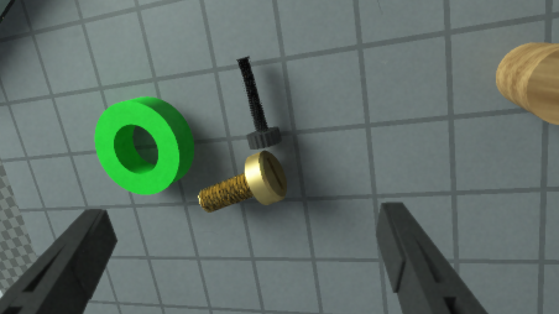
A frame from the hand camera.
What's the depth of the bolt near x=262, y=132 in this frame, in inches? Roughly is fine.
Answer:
~8 inches
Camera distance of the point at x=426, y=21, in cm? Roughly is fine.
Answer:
~19 centimetres
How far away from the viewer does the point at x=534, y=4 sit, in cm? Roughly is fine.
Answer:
~17 centimetres
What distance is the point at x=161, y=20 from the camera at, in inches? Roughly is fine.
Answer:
~9 inches
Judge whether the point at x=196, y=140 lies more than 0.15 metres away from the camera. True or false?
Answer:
True
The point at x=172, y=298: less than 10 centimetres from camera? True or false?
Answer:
False
